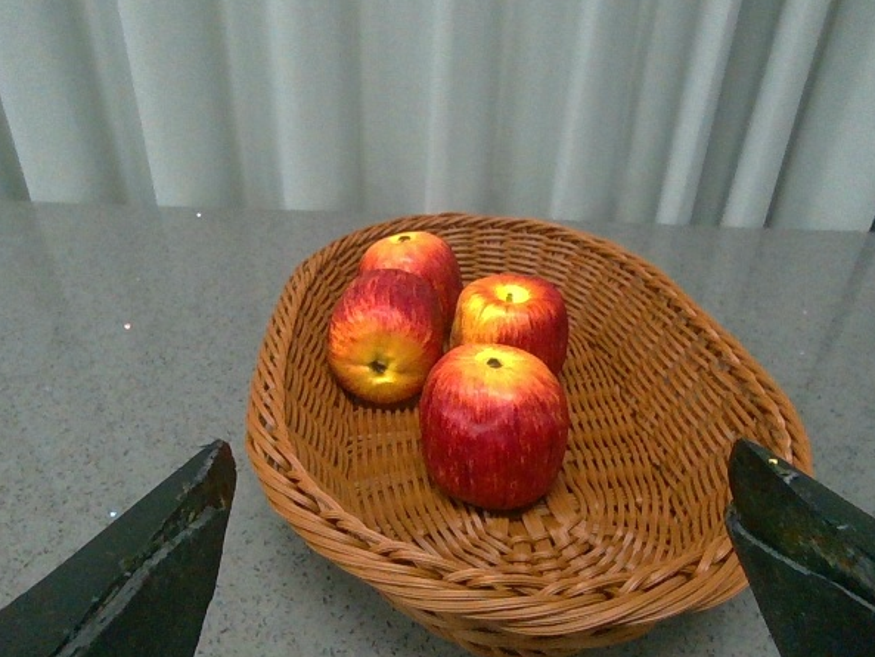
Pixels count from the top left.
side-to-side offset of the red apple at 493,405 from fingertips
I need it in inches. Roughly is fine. 1 to the right
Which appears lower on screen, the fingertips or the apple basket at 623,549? the apple basket at 623,549
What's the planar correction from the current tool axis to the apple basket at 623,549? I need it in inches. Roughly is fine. 3 to the right and 5 down
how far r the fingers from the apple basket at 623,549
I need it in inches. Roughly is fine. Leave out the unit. 7
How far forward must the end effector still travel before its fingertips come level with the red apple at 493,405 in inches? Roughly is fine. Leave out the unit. 5
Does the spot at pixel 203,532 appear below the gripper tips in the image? yes
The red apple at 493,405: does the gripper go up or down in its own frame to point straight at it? down
